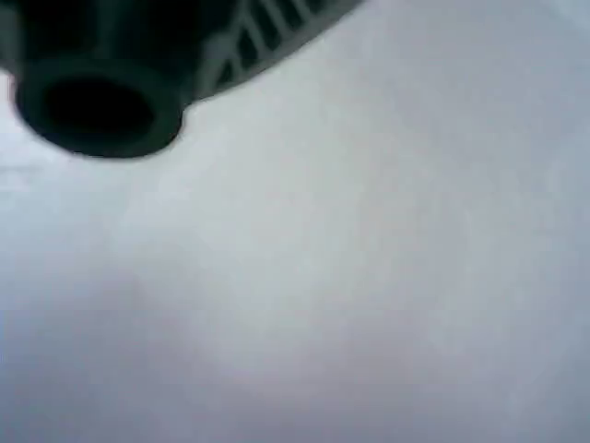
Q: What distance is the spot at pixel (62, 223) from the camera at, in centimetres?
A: I'd say 18.1 cm.
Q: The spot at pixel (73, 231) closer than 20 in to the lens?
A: yes
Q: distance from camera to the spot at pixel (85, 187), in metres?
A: That's 0.173 m.
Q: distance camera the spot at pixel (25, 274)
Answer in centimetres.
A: It's roughly 19.3 cm from the lens.
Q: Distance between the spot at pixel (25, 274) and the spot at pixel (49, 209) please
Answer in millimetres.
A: It comes to 39 mm.
